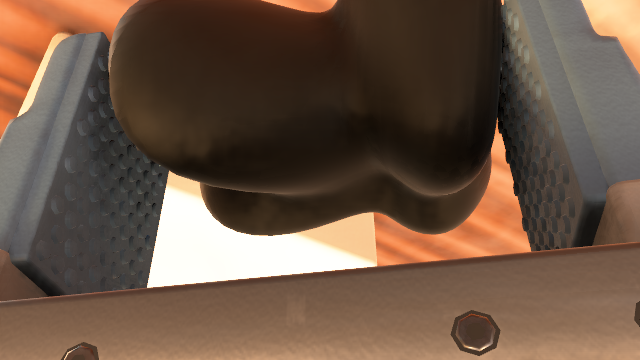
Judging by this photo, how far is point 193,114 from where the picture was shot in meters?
0.101

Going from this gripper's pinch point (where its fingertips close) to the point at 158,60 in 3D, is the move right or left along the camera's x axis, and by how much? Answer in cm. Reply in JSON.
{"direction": "left", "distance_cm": 2.6}

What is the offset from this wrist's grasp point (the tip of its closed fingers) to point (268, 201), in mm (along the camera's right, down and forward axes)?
(-10, 27, 8)

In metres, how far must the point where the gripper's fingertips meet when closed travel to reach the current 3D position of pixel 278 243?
0.297

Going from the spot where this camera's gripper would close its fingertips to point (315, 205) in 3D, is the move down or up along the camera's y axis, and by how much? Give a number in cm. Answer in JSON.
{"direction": "down", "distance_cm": 2.8}

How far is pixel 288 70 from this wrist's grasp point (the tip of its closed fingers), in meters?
0.019

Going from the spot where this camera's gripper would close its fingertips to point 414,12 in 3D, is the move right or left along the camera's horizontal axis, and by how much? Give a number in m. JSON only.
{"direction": "right", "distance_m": 0.018}

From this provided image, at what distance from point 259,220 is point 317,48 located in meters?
0.044

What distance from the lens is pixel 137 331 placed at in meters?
0.069

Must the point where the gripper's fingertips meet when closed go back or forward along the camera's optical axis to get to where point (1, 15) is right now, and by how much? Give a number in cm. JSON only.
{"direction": "forward", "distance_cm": 25.9}

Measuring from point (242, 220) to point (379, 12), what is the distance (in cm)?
5.8

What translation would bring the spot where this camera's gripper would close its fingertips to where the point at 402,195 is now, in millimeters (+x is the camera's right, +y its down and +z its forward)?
(20, 26, 10)

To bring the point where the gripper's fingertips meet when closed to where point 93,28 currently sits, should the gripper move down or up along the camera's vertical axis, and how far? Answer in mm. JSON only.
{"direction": "up", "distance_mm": 76}

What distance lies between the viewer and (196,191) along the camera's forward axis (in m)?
0.387

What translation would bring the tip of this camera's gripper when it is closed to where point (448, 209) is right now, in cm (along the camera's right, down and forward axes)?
(3.1, 2.9, 1.2)

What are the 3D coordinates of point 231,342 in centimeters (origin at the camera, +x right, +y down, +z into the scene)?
(-1.0, 1.8, 6.6)

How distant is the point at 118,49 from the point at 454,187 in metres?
0.064

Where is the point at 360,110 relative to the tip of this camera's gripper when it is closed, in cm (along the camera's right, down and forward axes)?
(0.9, 1.0, -1.6)

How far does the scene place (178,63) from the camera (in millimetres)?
103

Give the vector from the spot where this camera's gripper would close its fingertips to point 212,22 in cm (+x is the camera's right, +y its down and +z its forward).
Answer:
(-1.8, -0.6, -1.8)
